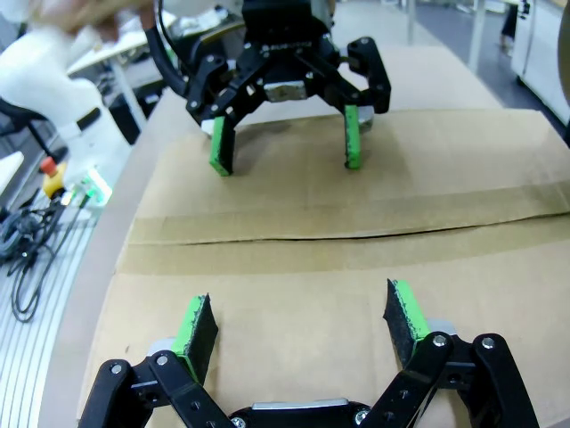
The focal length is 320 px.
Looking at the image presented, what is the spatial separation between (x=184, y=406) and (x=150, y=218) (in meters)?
0.164

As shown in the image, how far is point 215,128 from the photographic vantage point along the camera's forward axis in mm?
220

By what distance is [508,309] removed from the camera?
0.130 m

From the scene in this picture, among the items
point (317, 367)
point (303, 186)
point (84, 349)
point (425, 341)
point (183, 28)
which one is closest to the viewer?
point (425, 341)

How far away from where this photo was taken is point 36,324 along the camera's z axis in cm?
45.6

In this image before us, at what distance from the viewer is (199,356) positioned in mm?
118

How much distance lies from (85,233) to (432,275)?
651 millimetres

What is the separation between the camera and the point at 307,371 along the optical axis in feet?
0.444

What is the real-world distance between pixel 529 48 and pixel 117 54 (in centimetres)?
264.9

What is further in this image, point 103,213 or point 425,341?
point 103,213

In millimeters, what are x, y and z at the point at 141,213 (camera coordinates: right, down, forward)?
(-105, -6, 221)

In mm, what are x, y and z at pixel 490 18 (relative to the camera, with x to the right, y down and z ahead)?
(2643, -2629, 2980)

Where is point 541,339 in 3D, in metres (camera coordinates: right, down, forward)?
(0.124, 0.056, 0.114)

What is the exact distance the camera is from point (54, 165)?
66.0 centimetres

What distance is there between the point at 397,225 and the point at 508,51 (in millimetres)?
3369

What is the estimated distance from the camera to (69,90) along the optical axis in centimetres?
44.3

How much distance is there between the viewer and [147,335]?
158 mm

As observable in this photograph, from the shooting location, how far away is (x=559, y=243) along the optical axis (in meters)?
0.143

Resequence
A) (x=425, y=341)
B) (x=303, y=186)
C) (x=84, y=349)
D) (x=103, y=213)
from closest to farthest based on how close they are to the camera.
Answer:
(x=425, y=341) < (x=303, y=186) < (x=84, y=349) < (x=103, y=213)

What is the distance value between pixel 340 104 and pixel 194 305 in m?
0.164

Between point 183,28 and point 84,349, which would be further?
point 183,28

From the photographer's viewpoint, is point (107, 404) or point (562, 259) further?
point (562, 259)

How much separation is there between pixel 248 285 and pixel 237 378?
0.050 m
